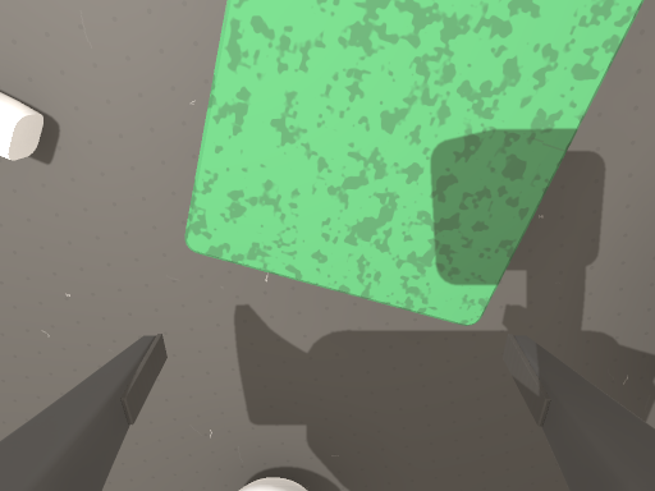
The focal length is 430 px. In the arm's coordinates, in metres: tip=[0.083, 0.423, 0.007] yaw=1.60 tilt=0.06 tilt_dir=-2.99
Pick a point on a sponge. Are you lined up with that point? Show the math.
Sponge: at (393, 138)
Where the gripper would land: (334, 274)
Offset right in the image ≈ 0.011 m
Offset up in the image ≈ 0.048 m
Image right, in the arm's axes = (cos(yaw), sin(yaw)) = (cos(1.60), sin(1.60)) = (-0.029, 1.000)
Image up, in the arm's axes = (-sin(yaw), cos(yaw)) = (-1.000, -0.029)
Move = offset right * image right + offset up * image up = 0.011 * (-0.029, 1.000) + 0.048 * (-1.000, -0.029) = (-0.048, 0.010) m
Goal = tip + move = (0.083, 0.423) + (-0.048, 0.010) = (0.035, 0.433) m
Length of the move = sqrt((-0.048)^2 + 0.010^2) = 0.049 m
Lined up (within 0.02 m)? 0.049 >= 0.02, so no
